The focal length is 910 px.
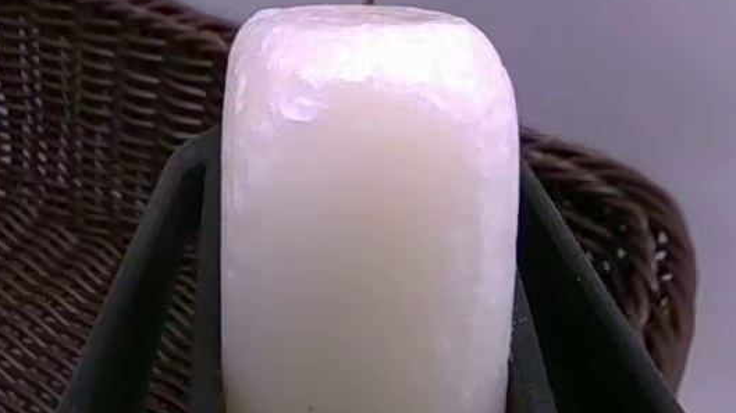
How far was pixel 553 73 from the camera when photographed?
0.886ft

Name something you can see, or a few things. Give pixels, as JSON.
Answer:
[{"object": "bar", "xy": [363, 319]}]

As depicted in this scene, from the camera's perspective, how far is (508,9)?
26.5 cm

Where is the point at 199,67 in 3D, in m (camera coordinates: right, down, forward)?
(-0.059, -0.048, 0.311)

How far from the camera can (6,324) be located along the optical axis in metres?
0.336

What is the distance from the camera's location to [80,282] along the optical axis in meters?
0.356

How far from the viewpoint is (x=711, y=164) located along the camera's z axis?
0.264 metres

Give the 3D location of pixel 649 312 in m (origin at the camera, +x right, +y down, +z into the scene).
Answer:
(0.072, 0.028, 0.246)

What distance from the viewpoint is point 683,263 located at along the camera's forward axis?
0.257m

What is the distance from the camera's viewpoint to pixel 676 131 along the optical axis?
0.263 meters

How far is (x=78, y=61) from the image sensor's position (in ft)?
1.101
